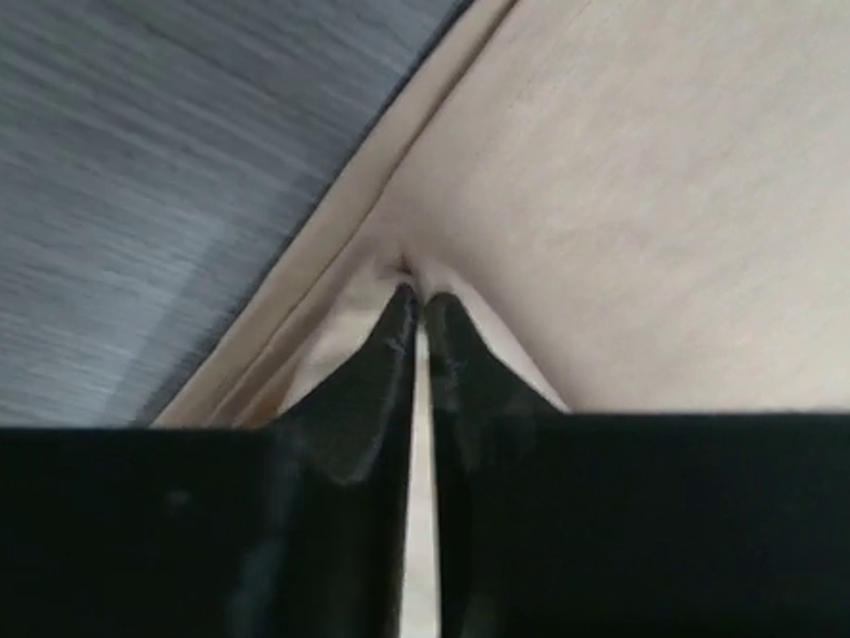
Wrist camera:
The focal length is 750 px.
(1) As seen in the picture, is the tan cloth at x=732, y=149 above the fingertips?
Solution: Yes.
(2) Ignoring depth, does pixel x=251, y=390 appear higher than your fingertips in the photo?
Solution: No.
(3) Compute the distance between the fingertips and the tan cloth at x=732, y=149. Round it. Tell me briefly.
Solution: 4 inches away.
